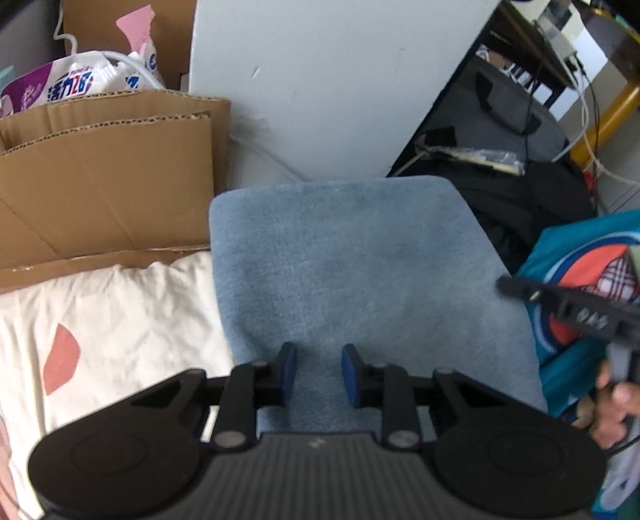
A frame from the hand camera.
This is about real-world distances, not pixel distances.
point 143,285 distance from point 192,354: 90 millimeters
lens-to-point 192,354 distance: 258 millimeters
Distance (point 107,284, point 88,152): 161 millimeters
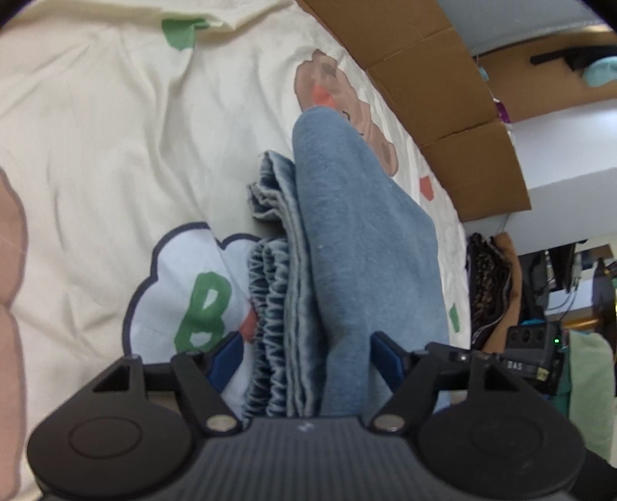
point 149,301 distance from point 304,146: 108 millimeters
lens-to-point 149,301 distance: 111 millimeters
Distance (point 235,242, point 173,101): 93 millimeters
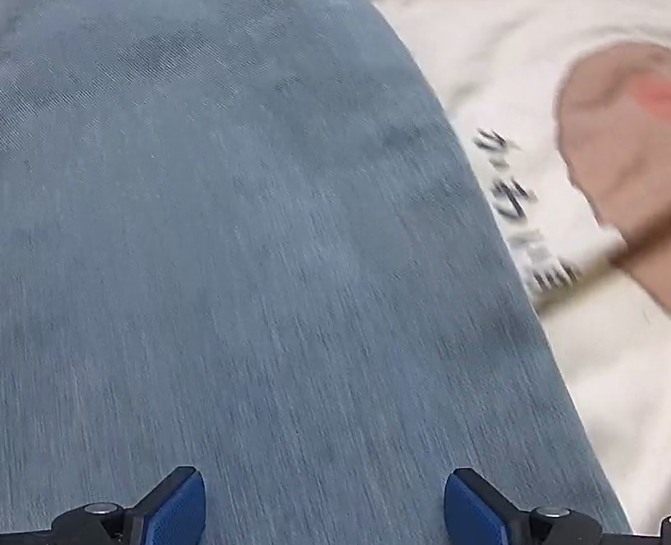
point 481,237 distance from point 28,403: 145 millimeters
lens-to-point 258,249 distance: 190 millimeters
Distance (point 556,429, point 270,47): 180 millimeters
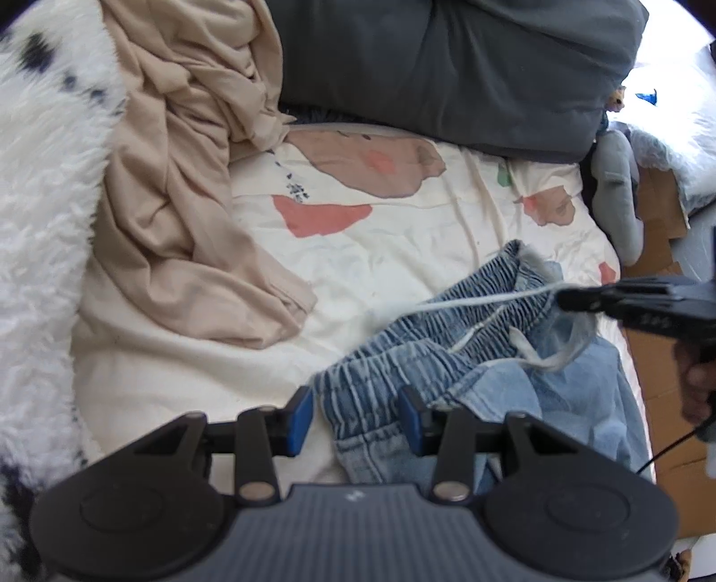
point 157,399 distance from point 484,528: 149 millimeters
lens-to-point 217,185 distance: 165 millimeters
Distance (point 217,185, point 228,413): 124 millimeters
